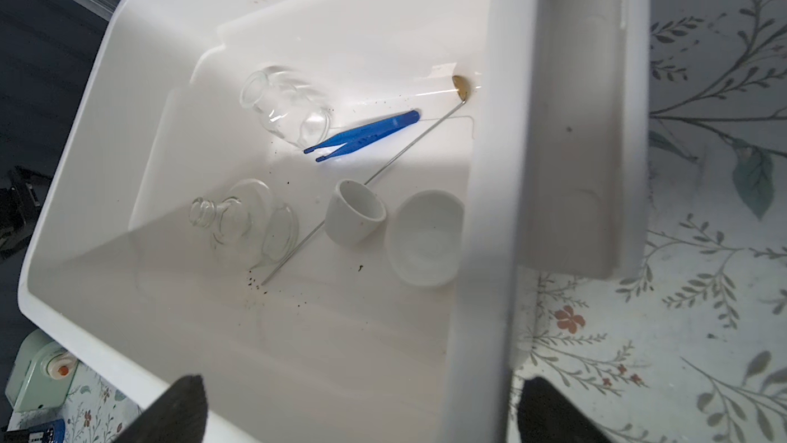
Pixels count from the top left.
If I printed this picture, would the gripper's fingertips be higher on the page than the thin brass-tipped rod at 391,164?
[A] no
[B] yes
[A] no
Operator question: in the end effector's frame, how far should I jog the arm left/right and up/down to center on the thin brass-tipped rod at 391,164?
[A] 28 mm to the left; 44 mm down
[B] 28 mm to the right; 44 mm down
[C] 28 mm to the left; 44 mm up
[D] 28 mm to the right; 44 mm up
[B] 28 mm to the right; 44 mm down
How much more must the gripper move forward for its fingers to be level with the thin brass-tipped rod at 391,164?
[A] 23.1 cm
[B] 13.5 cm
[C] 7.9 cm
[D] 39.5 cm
[A] 23.1 cm
